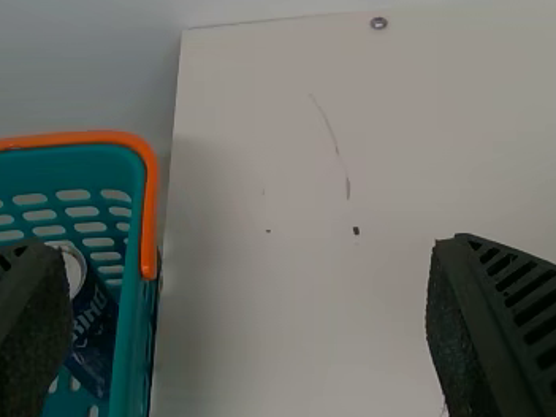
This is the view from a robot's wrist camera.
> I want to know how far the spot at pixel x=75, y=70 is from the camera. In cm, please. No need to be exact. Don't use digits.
Fifty-seven centimetres
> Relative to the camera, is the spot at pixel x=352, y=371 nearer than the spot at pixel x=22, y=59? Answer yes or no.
Yes
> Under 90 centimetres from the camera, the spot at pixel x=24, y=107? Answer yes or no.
Yes
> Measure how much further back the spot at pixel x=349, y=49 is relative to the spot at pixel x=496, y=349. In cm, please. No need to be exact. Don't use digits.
Forty-one centimetres
